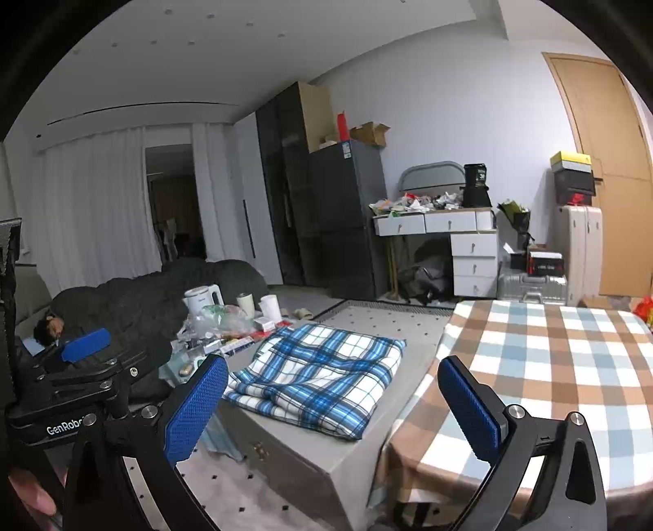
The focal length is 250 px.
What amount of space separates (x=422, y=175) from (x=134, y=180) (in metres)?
3.091

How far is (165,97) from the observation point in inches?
65.34

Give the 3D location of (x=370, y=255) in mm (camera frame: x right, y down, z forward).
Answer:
(317, -228, 2068)

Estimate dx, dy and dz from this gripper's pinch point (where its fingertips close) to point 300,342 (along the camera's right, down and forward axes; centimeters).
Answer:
(-6.2, 7.8, 33.8)

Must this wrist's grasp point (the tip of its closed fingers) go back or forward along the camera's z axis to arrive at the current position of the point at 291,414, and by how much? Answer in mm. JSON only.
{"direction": "forward", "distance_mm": 199}

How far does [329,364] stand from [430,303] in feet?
5.565

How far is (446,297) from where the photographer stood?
1.844 m

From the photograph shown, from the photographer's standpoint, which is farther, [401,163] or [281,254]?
[281,254]

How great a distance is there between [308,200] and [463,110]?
5.645 feet

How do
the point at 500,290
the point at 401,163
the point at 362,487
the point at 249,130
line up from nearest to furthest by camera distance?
the point at 362,487
the point at 500,290
the point at 401,163
the point at 249,130

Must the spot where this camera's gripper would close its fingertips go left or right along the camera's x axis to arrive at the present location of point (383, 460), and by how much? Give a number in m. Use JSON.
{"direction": "right", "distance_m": 0.076}

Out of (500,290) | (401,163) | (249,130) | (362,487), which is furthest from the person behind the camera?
(249,130)

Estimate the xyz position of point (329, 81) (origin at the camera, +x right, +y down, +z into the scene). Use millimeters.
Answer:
(-39, -2296, 2203)

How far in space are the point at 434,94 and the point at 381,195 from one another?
44.56 inches

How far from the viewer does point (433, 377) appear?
43.0cm

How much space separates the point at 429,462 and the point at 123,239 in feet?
10.423

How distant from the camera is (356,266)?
2189 millimetres

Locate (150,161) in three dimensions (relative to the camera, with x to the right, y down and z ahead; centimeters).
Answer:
(-241.8, -160.5, 241.4)

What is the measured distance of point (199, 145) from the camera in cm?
255.7

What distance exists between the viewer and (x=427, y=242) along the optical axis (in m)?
1.998

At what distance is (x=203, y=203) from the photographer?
2758 millimetres

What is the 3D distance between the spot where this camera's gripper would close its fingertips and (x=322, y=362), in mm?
303

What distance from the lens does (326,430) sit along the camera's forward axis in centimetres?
29.8

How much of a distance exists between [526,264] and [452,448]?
4.630ft

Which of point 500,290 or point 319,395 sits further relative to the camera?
point 500,290

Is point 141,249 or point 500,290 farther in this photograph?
point 141,249

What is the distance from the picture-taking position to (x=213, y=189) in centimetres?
280.9
